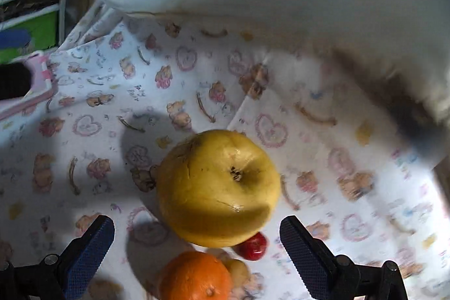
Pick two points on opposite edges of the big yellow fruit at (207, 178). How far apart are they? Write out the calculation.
Actual span ≈ 7.9 cm
Edge pixels: (175, 146), (258, 230)
Span in the image = sqrt((258 - 175)^2 + (230 - 146)^2) = 118 px
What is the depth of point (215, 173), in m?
0.114
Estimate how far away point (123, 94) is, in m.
0.246
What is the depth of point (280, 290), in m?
0.143
